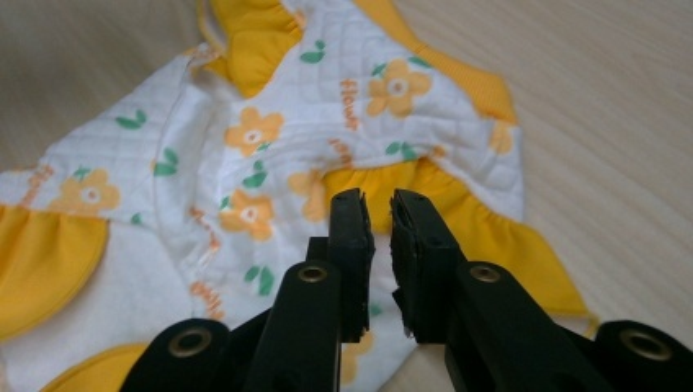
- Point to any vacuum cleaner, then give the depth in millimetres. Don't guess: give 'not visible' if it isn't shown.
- not visible
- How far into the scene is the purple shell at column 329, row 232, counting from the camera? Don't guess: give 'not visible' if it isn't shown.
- not visible
